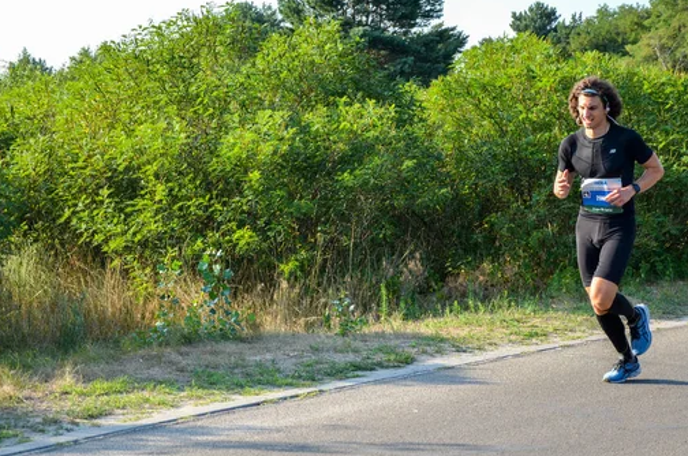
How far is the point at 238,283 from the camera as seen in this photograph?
1170cm

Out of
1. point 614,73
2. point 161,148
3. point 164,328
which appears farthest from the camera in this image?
point 614,73

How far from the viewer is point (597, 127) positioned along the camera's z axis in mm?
7263

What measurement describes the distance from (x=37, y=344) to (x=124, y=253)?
217 centimetres

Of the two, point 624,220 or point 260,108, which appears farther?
point 260,108

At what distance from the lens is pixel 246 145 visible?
37.0ft

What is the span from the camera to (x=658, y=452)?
17.9ft

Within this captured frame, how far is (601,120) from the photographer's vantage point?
7.25m

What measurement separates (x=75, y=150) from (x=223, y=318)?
3.93 m

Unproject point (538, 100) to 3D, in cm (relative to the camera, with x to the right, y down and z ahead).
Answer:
(257, -169, 1330)

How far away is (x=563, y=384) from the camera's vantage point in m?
7.27

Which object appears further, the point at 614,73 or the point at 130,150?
the point at 614,73

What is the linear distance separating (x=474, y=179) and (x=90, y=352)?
6397 millimetres

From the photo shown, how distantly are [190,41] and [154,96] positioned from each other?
100cm

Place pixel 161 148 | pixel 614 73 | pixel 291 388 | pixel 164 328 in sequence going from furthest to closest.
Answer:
1. pixel 614 73
2. pixel 161 148
3. pixel 164 328
4. pixel 291 388

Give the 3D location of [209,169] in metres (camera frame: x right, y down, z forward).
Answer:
(-1.53, -0.66, 11.51)

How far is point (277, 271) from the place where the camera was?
1157cm

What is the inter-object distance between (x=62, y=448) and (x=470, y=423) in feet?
7.83

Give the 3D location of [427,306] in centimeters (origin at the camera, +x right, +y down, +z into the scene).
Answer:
(107, 100, 1277)

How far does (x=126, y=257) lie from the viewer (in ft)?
37.8

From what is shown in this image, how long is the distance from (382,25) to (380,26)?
372mm

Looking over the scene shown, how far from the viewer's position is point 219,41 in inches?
520
